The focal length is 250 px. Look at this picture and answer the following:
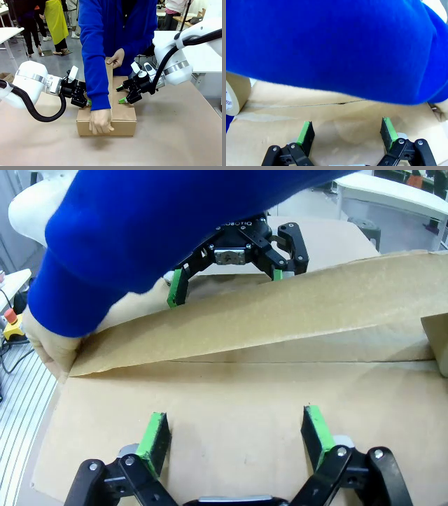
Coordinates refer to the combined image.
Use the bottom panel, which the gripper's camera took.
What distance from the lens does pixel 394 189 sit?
3.305 feet

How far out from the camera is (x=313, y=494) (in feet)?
0.25

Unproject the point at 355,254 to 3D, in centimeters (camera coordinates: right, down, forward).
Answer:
(29.4, -20.1, 49.4)

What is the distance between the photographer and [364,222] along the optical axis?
1.71 m

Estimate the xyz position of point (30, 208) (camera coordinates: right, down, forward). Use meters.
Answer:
(-0.380, -0.263, 0.335)

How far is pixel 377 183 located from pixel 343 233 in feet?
3.33

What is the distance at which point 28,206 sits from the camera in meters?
0.33

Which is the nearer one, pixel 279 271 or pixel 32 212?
pixel 279 271

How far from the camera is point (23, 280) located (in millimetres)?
663

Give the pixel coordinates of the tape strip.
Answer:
[279, 317]

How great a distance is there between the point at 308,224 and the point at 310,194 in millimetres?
3599

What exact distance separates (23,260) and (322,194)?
14.549ft

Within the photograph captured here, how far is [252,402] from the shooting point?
168mm

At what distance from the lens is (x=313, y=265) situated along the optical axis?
1.525ft

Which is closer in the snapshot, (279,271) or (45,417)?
(279,271)

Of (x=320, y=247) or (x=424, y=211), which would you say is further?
(x=424, y=211)

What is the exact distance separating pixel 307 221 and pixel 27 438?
88.7cm

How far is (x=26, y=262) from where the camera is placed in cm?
238.0
